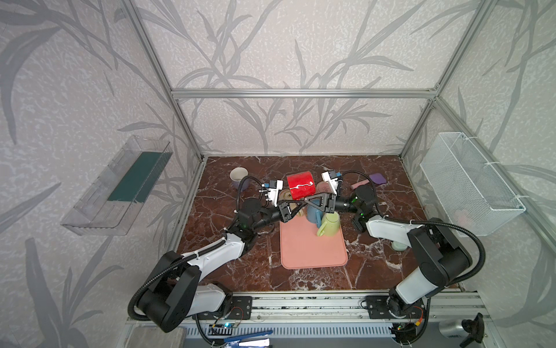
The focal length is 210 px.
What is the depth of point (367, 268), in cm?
84.6
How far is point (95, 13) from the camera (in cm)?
62.1
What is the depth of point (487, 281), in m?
0.749
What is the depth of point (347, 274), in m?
0.828
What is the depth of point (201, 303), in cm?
55.0
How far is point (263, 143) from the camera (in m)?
1.223
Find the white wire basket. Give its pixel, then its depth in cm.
(484, 206), 61.5 cm
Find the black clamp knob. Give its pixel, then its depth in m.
(475, 328), 0.591 m
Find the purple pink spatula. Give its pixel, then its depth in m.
(377, 178), 1.137 m
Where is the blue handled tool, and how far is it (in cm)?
(240, 341), 68.8 cm
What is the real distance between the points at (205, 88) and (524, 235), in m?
1.265
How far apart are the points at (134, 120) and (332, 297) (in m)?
0.976
